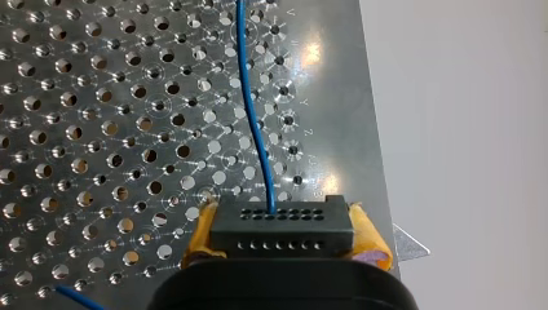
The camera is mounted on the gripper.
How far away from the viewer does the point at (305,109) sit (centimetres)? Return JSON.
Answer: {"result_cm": 25.9}
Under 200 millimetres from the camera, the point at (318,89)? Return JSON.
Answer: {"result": false}
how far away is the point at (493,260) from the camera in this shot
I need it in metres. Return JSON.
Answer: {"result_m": 0.301}
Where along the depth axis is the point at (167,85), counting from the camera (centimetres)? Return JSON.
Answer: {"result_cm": 24.3}
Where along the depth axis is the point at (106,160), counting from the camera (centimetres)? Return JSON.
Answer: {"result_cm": 23.5}
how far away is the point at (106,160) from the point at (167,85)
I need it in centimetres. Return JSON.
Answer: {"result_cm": 5.9}
